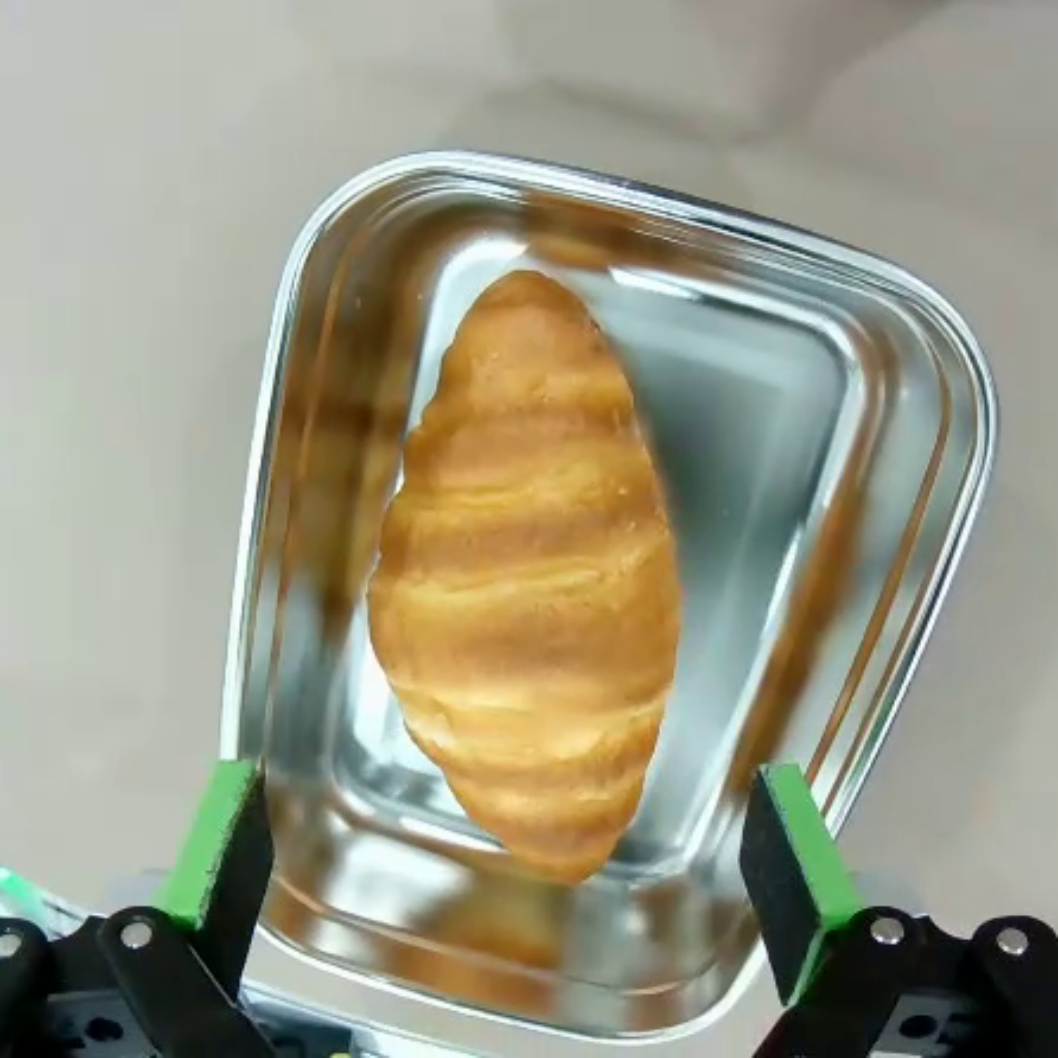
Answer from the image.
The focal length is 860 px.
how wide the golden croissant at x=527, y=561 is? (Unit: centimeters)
It's about 6.4 cm across.
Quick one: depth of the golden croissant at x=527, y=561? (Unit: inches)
About 6.6 in from the camera.
